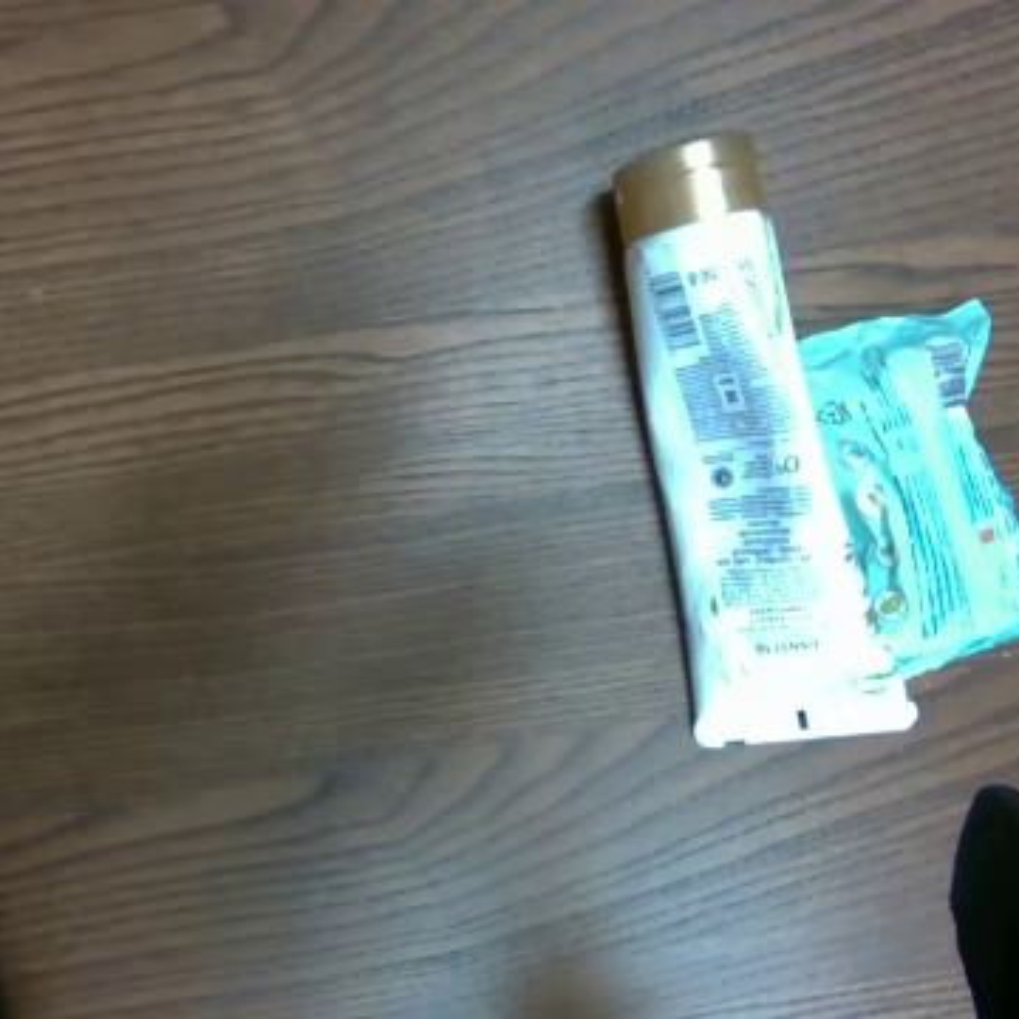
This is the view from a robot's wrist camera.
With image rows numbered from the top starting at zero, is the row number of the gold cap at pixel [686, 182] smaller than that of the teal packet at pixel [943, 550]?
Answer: yes
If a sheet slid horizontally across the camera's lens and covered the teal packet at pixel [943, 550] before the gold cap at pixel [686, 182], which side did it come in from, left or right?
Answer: right
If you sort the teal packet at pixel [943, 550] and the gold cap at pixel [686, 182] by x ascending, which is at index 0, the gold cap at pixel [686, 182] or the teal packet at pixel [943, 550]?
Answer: the gold cap
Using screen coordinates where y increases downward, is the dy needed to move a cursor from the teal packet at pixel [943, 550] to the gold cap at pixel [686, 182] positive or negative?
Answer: negative
